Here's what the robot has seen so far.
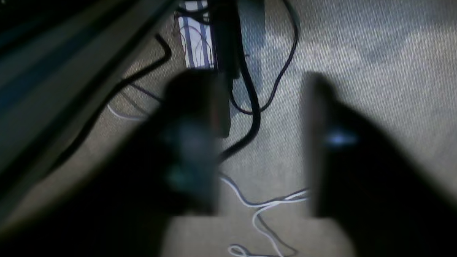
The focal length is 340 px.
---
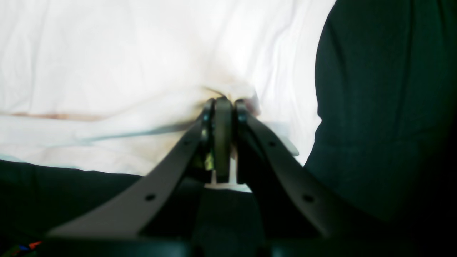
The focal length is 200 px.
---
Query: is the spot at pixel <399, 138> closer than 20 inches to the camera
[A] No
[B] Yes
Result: B
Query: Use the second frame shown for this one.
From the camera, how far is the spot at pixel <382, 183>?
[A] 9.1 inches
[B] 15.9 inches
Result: A
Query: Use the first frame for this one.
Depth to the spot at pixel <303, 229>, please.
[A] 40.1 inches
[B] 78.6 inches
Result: A
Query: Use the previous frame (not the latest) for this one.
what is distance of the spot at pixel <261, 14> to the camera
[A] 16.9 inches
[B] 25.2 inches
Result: B
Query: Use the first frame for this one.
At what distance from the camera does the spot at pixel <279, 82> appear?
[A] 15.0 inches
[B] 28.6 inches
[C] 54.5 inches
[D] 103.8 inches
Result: B
